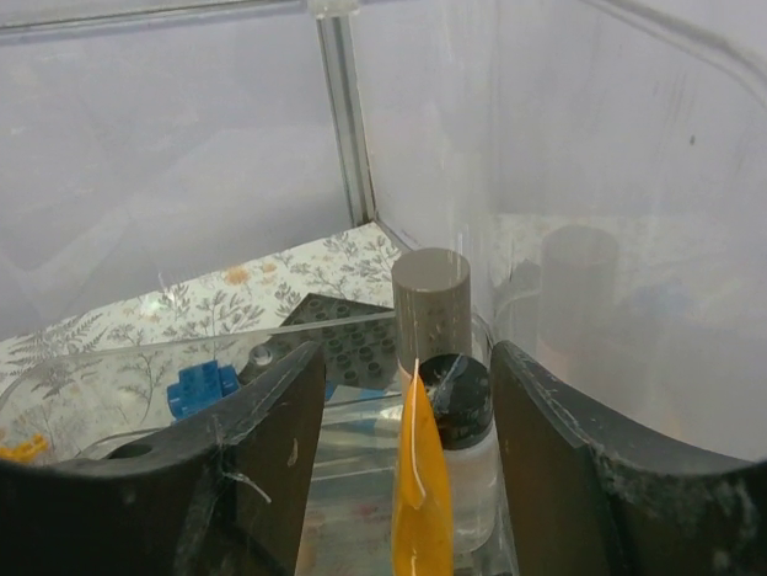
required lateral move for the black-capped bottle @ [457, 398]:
right
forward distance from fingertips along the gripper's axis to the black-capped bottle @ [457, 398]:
0.8 centimeters
